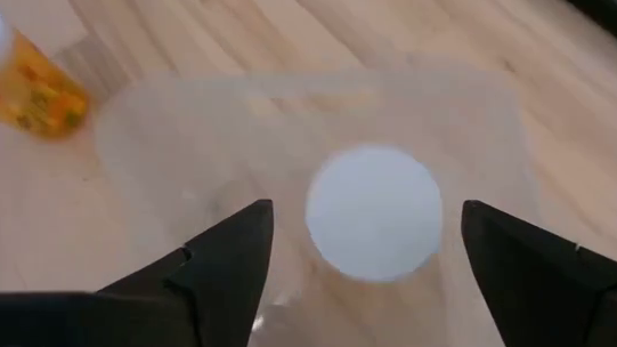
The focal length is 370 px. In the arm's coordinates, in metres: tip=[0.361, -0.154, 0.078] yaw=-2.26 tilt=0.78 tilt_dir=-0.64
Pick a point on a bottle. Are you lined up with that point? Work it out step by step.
Bottle: pixel (29, 96)
Going straight down, the gripper lands at: (372, 222)
Error right in the picture ≈ -0.162 m
Error up in the picture ≈ 0.068 m
Picture right, in the arm's axes = (cos(yaw), sin(yaw)) = (cos(-2.26), sin(-2.26)) = (-0.636, -0.772)
Picture up, in the arm's axes = (-sin(yaw), cos(yaw)) = (0.772, -0.636)
Move = error right · picture right + error up · picture up = -0.162 · (-0.636, -0.772) + 0.068 · (0.772, -0.636) = (0.156, 0.082) m
Goal = tip + move = (0.361, -0.154) + (0.156, 0.082) = (0.517, -0.072) m
Length of the move = √(0.156² + 0.082²) = 0.176 m
Lined up (within 0.02 m)? 0.176 ≥ 0.02, so no
